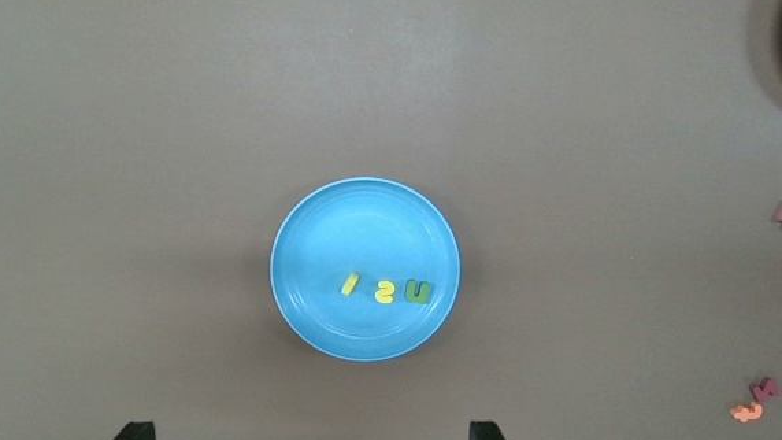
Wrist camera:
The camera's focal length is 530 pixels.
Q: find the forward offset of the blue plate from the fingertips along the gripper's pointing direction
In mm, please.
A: 406
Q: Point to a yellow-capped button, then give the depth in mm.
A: not visible
